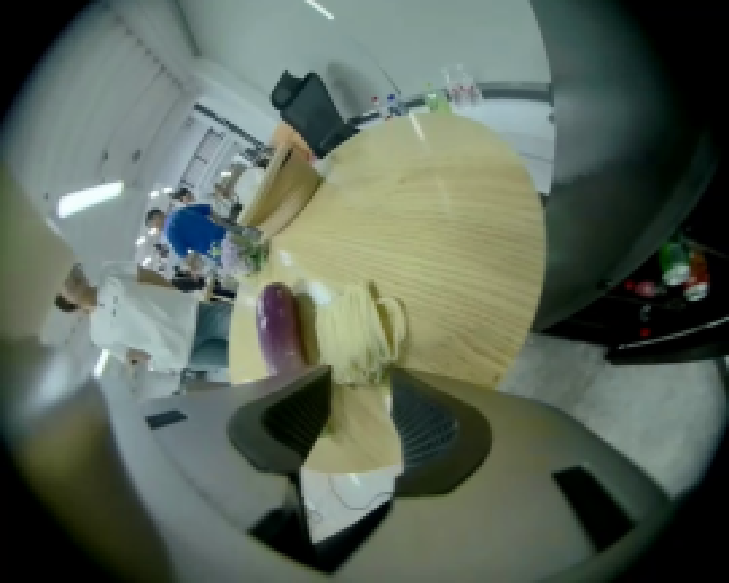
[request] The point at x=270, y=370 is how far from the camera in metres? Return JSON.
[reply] {"value_m": 0.147}
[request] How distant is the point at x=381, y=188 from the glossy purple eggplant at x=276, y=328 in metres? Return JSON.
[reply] {"value_m": 0.193}
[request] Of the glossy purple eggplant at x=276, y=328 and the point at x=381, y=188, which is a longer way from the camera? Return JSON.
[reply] {"value": "point at x=381, y=188"}
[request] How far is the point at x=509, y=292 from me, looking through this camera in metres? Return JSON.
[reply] {"value_m": 0.081}
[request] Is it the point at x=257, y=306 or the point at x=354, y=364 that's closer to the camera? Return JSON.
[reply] {"value": "point at x=354, y=364"}
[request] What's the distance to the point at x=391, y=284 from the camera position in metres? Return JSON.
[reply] {"value_m": 0.134}
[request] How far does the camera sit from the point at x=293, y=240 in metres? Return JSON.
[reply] {"value_m": 0.289}
